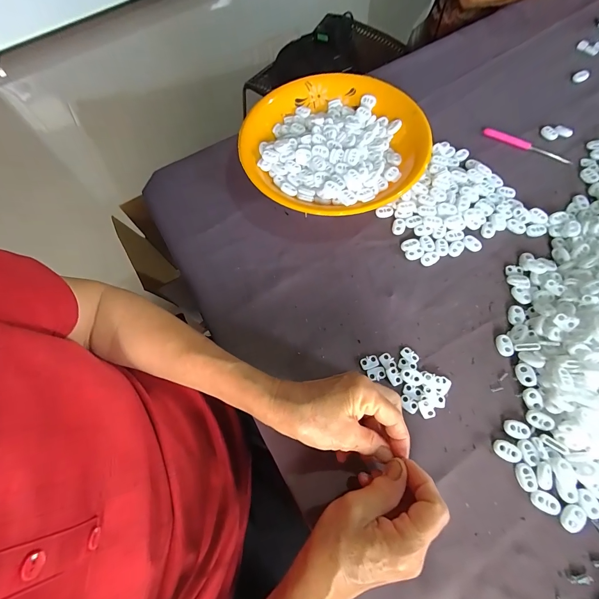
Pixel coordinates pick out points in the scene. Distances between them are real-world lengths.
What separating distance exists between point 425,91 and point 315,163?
259 mm

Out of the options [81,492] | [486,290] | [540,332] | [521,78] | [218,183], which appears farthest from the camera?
[521,78]

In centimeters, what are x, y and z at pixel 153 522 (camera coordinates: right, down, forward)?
(-11.7, 17.8, 24.6)

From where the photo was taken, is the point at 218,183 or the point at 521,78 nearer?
the point at 218,183

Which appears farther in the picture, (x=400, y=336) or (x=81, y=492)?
(x=400, y=336)

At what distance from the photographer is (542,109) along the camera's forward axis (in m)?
0.46

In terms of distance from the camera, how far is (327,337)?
33.9 centimetres

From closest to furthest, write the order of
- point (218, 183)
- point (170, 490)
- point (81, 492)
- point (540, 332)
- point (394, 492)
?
point (81, 492), point (394, 492), point (170, 490), point (540, 332), point (218, 183)

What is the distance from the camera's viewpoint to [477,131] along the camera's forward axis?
1.484ft

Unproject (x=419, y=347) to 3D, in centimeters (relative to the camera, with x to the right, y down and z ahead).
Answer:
(12.8, 5.1, 32.8)

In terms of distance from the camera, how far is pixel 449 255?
0.37m

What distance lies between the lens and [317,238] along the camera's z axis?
38.7cm

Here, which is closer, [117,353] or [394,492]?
[394,492]

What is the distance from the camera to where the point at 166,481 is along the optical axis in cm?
26.7

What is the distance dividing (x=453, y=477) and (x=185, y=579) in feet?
0.86

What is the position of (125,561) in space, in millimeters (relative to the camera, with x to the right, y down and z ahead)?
(-127, 191, 225)

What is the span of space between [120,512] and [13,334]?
149 mm

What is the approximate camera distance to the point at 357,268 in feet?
1.20

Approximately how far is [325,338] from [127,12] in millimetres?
2256

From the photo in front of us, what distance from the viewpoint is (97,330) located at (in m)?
0.28

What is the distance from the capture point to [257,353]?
329 millimetres

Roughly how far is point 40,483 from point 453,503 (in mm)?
315

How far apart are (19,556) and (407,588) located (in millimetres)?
277
